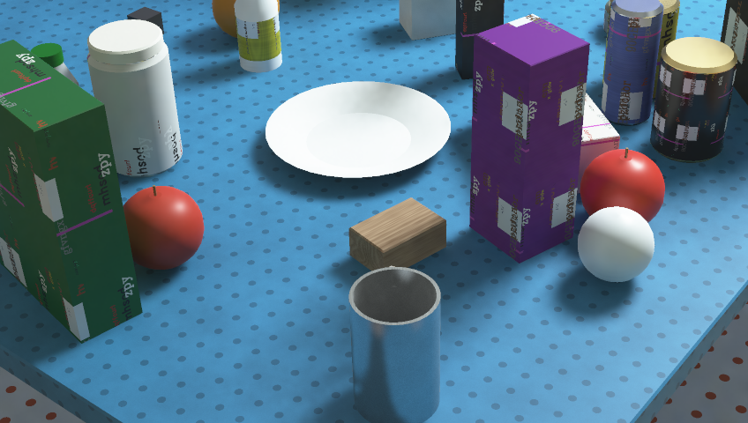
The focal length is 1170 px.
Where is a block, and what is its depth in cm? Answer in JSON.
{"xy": [398, 236], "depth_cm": 105.3}
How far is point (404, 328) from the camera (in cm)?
84.7
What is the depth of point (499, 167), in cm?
104.1
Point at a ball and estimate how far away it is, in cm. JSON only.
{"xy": [616, 244], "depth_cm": 100.2}
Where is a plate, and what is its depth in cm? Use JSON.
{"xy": [358, 129], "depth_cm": 126.4}
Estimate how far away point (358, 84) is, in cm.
131.4
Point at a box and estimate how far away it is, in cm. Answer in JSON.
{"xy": [527, 135], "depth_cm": 99.1}
